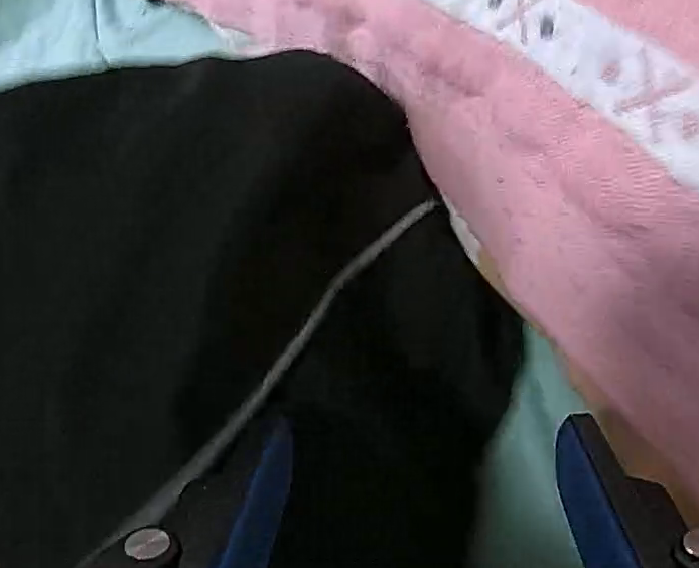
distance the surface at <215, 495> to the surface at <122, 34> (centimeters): 49.5
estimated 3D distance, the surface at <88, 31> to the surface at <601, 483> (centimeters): 59.2
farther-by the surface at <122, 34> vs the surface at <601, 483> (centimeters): 39.3
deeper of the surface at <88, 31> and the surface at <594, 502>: surface at <88, 31>
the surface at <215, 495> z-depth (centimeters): 9.2
